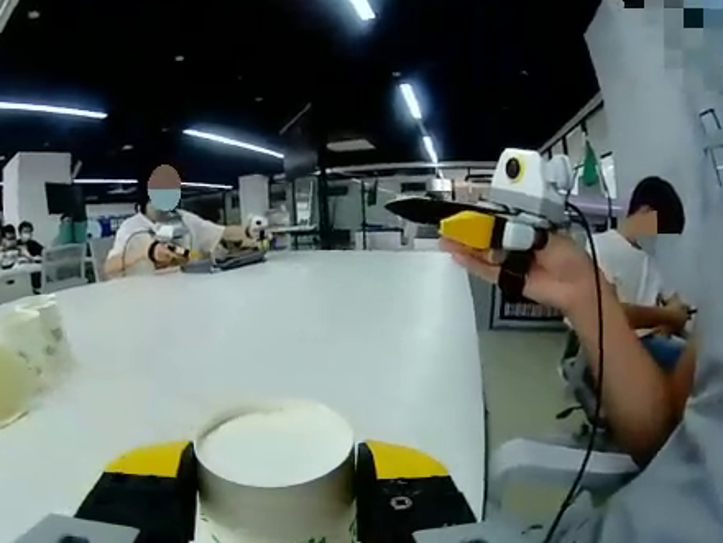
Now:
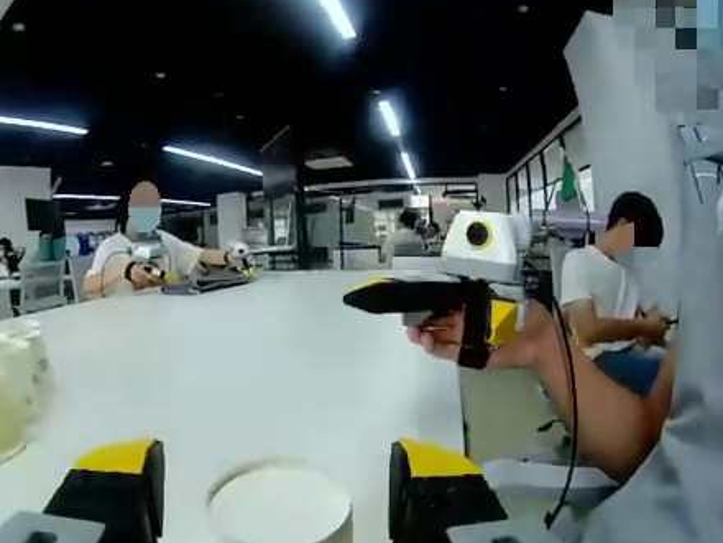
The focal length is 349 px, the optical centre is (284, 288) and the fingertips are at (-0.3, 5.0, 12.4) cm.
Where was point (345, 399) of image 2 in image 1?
[365, 372]
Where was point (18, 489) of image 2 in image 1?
[22, 459]
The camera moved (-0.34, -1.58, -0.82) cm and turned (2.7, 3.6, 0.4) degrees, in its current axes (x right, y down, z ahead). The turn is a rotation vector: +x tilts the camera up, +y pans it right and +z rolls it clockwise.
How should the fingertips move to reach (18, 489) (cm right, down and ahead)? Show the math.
Match in image 1: (22, 459)
Lens distortion: too large to triangulate
Depth ~ 17.9 cm
Right of the camera ~ -20.9 cm
Down from the camera ~ 15.8 cm
Offset = (right, down, depth) - fingertips = (-20.9, 15.8, 17.9) - (-0.3, 5.0, 12.4) = (-20.6, 10.8, 5.5) cm
If I closed now, would that point be between the fingertips? no
